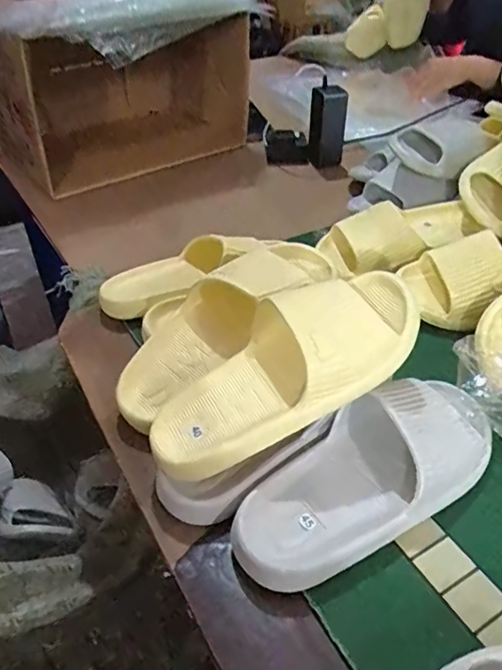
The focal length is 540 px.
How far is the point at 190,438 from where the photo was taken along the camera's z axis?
0.441 meters

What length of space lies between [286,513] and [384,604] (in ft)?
0.299

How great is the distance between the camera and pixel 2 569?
500 millimetres

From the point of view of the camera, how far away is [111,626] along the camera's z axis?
58.5cm

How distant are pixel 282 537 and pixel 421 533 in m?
0.114

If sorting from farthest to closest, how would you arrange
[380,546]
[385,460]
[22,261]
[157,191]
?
[22,261]
[157,191]
[385,460]
[380,546]

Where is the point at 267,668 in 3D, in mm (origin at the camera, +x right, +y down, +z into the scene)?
(11, 221, 358)

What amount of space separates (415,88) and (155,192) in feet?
2.404

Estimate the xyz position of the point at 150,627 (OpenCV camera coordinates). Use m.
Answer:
(-0.115, 0.334, 0.617)

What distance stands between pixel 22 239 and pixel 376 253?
223.8 cm

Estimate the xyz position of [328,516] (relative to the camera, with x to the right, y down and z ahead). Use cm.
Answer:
(6.0, 14.0, 41.9)

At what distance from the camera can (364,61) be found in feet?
4.810

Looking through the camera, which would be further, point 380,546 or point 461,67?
point 461,67

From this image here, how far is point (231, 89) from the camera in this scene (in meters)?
1.101

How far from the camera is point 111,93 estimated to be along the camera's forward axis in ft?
3.666

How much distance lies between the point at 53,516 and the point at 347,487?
0.527 meters

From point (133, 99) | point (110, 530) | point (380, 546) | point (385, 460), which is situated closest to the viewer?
point (380, 546)

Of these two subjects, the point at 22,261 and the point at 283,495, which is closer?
the point at 283,495

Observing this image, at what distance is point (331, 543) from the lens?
40.1 centimetres

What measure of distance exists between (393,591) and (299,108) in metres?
1.093

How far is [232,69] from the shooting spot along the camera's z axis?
3.449 feet

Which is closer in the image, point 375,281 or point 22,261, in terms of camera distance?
point 375,281

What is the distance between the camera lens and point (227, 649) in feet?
1.202
